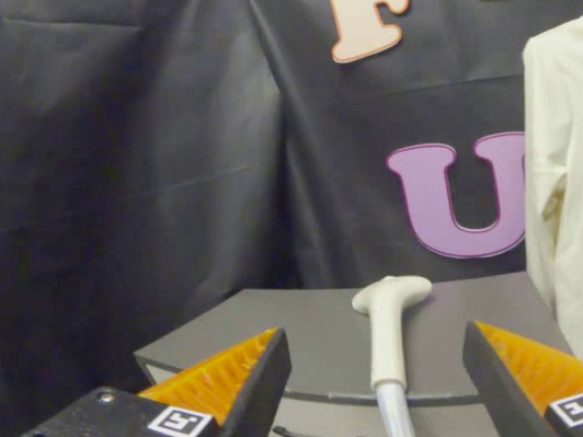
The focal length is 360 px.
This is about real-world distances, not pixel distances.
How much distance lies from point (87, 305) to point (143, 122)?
0.38 metres

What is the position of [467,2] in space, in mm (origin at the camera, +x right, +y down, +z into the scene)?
(330, -499, 532)

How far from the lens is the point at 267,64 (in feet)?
2.41

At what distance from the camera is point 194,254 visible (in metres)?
0.67

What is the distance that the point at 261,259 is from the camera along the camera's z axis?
0.72m

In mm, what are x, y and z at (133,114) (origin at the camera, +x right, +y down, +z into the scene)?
(-302, -203, 593)

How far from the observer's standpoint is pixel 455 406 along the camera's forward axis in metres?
0.25

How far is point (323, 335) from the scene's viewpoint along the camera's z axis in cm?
44.3

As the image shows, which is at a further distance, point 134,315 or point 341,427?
point 134,315

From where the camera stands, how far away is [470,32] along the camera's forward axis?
550 mm

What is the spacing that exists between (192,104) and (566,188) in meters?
0.66

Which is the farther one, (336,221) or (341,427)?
(336,221)

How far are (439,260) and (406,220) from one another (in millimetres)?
127

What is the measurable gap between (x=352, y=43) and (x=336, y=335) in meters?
0.63

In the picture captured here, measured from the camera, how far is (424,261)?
2.448ft

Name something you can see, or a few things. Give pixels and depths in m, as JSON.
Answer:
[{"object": "steamer", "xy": [389, 325], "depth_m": 0.352}, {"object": "grey cabinet", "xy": [326, 336], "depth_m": 0.439}]

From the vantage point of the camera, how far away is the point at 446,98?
617mm

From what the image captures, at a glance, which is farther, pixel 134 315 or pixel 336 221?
pixel 336 221
